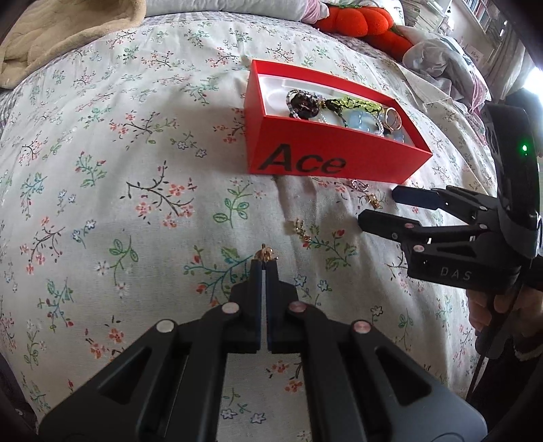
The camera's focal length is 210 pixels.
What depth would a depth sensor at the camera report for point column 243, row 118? 19.7 centimetres
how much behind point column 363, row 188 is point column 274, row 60 12.5 centimetres
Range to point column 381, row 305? 12.7 centimetres
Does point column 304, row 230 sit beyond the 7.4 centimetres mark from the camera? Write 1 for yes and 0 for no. 1
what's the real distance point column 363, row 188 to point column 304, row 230 7.6 centimetres
